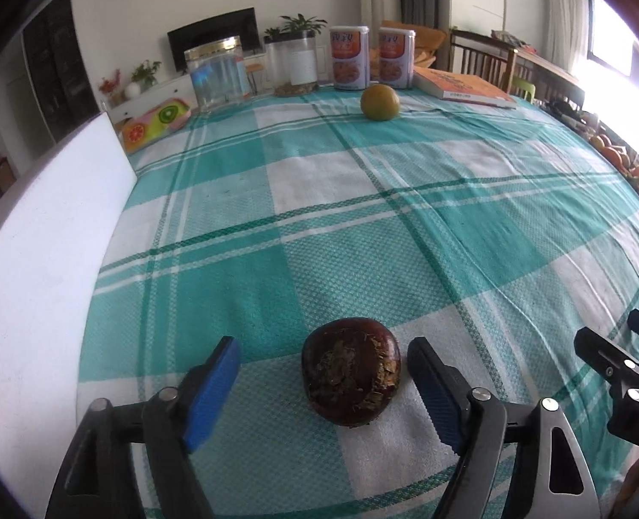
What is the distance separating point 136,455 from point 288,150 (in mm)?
270

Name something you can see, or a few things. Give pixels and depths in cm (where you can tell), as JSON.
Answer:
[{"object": "checked tablecloth", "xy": [368, 227], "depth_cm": 16.7}, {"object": "yellow-green orange", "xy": [380, 101], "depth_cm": 26.1}, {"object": "fruit-print pack", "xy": [154, 122], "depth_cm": 30.9}, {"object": "dark brown round fruit", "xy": [351, 370], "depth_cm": 8.8}, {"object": "white board", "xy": [43, 261]}, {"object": "orange book", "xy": [462, 87], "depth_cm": 35.2}]

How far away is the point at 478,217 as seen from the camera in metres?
0.170

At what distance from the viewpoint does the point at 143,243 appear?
17.8cm

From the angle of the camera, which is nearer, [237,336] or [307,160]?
[237,336]

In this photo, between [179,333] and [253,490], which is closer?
[253,490]

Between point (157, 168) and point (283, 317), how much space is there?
261 mm

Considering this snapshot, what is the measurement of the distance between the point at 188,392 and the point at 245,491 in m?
0.059

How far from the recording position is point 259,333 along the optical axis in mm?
127

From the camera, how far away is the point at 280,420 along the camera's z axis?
0.326 ft

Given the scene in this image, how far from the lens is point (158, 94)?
1.833 metres

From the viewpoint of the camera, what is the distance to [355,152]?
0.759ft

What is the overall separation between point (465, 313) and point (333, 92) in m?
0.396

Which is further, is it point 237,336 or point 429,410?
point 237,336

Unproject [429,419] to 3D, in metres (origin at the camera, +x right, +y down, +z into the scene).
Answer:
(0.048, 0.070, 0.092)

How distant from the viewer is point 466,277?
0.450ft

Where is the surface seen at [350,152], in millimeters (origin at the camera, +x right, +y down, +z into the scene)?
(29, -100, 231)

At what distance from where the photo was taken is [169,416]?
0.184 feet
